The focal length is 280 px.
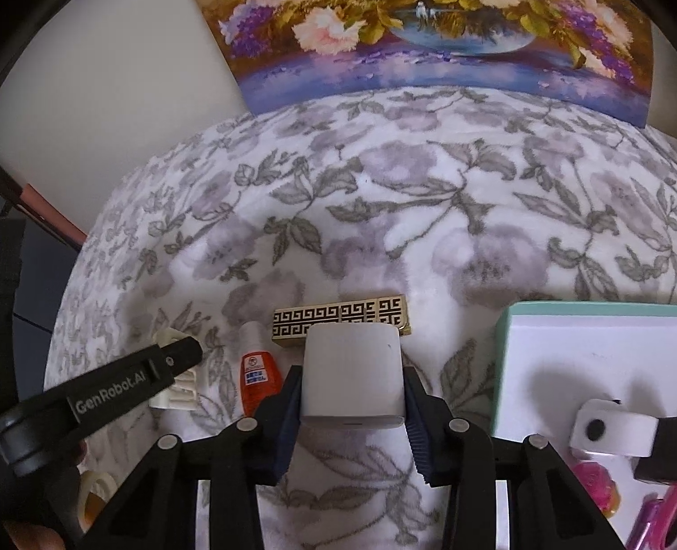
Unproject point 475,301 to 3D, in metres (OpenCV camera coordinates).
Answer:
(0.079, 0.014, 0.145)

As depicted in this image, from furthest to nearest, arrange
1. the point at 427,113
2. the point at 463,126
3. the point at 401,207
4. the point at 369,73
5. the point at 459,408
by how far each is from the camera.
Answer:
the point at 369,73
the point at 427,113
the point at 463,126
the point at 401,207
the point at 459,408

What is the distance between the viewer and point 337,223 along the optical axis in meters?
0.200

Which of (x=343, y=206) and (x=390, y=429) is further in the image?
(x=343, y=206)

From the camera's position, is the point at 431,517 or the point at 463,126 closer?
the point at 431,517

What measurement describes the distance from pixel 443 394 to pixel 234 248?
197 millimetres

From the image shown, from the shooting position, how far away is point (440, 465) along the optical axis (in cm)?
5.6

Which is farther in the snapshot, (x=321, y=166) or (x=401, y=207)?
(x=321, y=166)

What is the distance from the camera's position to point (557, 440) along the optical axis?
3.58 inches

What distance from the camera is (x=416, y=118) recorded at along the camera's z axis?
23.6 cm

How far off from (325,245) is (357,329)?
0.323 ft

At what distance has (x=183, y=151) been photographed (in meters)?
0.401

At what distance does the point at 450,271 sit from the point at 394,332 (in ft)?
0.230

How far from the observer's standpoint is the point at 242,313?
0.193m

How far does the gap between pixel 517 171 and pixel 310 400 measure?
0.217m

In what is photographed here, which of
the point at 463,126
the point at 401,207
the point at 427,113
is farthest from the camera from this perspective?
the point at 427,113

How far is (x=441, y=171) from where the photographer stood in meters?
0.193

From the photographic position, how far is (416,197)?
19.0 cm

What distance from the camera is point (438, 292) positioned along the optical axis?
0.508ft

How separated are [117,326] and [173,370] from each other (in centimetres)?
20.5

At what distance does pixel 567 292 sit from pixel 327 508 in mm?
195

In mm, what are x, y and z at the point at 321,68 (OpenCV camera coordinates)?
(-24, -269, 282)

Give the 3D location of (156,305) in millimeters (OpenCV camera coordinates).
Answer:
(-183, 26, 231)
